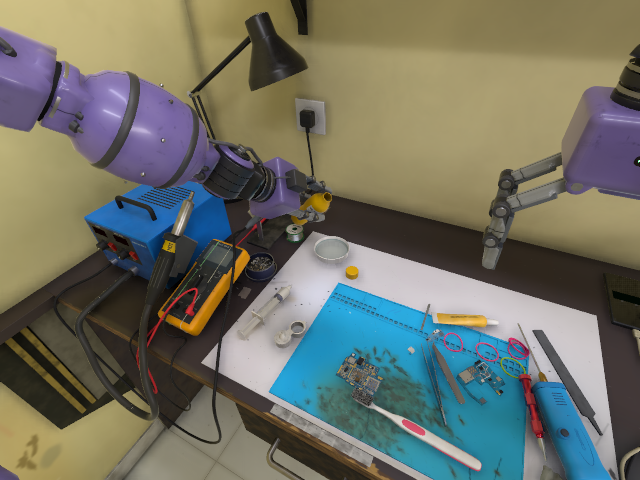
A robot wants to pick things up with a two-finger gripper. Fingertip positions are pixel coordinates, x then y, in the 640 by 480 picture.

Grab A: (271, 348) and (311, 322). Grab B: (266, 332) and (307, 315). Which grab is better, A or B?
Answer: A

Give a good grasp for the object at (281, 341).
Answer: [[279, 350], [298, 318]]

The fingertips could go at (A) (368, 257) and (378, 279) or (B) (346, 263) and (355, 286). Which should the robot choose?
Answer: B

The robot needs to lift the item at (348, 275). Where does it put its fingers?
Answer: [[341, 273], [363, 274]]

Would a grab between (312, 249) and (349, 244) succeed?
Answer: Yes

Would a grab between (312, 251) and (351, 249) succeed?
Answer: Yes

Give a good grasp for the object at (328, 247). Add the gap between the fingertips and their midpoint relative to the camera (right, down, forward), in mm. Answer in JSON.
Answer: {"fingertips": [[312, 252], [351, 252]], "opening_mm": 90, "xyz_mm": [28, 29, 775]}

